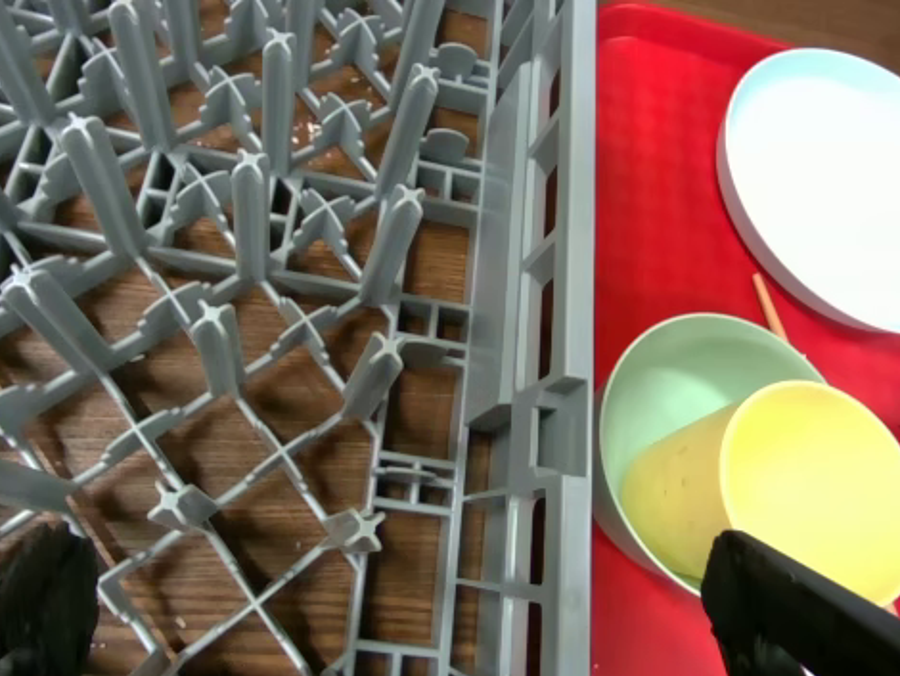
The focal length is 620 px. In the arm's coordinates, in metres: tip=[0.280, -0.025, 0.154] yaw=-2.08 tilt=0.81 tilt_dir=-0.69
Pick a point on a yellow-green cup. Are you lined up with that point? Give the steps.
Yellow-green cup: pixel (812, 487)
Going straight down, the gripper lands at: (318, 565)
Gap right in the picture ≈ 0.178 m
Gap up in the picture ≈ 0.028 m
Picture right, in the arm's axes = (cos(yaw), sin(yaw)) = (cos(-2.08), sin(-2.08)) = (-0.487, -0.873)
Picture up, in the arm's axes = (-sin(yaw), cos(yaw)) = (0.873, -0.487)
Move = gap right × picture right + gap up × picture up = 0.178 × (-0.487, -0.873) + 0.028 × (0.873, -0.487) = (-0.062, -0.169) m
Goal = tip + move = (0.280, -0.025) + (-0.062, -0.169) = (0.218, -0.194) m
Length of the move = √((-0.062)² + (-0.169)²) = 0.180 m
Lined up (within 0.02 m)? 0.180 ≥ 0.02, so no
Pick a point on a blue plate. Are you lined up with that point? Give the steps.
Blue plate: pixel (870, 192)
Going straight down, the gripper lands at: (318, 565)
Gap right in the picture ≈ 0.319 m
Gap up in the picture ≈ 0.212 m
Picture right, in the arm's axes = (cos(yaw), sin(yaw)) = (cos(-2.08), sin(-2.08)) = (-0.487, -0.873)
Picture up, in the arm's axes = (-sin(yaw), cos(yaw)) = (0.873, -0.487)
Move = gap right × picture right + gap up × picture up = 0.319 × (-0.487, -0.873) + 0.212 × (0.873, -0.487) = (0.030, -0.382) m
Goal = tip + move = (0.280, -0.025) + (0.030, -0.382) = (0.310, -0.407) m
Length of the move = √(0.030² + (-0.382)²) = 0.383 m
Lined up (within 0.02 m)? 0.383 ≥ 0.02, so no
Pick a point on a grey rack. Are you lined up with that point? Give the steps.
Grey rack: pixel (525, 288)
Going straight down, the gripper lands at: (318, 565)
Gap right in the picture ≈ 0.070 m
Gap up in the picture ≈ 0.101 m
Picture right, in the arm's axes = (cos(yaw), sin(yaw)) = (cos(-2.08), sin(-2.08)) = (-0.487, -0.873)
Picture up, in the arm's axes = (-sin(yaw), cos(yaw)) = (0.873, -0.487)
Move = gap right × picture right + gap up × picture up = 0.070 × (-0.487, -0.873) + 0.101 × (0.873, -0.487) = (0.054, -0.110) m
Goal = tip + move = (0.280, -0.025) + (0.054, -0.110) = (0.334, -0.135) m
Length of the move = √(0.054² + (-0.110)²) = 0.123 m
Lined up (within 0.02 m)? 0.123 ≥ 0.02, so no
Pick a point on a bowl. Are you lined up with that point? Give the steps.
Bowl: pixel (669, 385)
Going straight down, the gripper lands at: (318, 565)
Gap right in the picture ≈ 0.165 m
Gap up in the picture ≈ 0.083 m
Picture right, in the arm's axes = (cos(yaw), sin(yaw)) = (cos(-2.08), sin(-2.08)) = (-0.487, -0.873)
Picture up, in the arm's axes = (-sin(yaw), cos(yaw)) = (0.873, -0.487)
Move = gap right × picture right + gap up × picture up = 0.165 × (-0.487, -0.873) + 0.083 × (0.873, -0.487) = (-0.008, -0.184) m
Goal = tip + move = (0.280, -0.025) + (-0.008, -0.184) = (0.272, -0.209) m
Length of the move = √((-0.008)² + (-0.184)²) = 0.184 m
Lined up (within 0.02 m)? 0.184 ≥ 0.02, so no
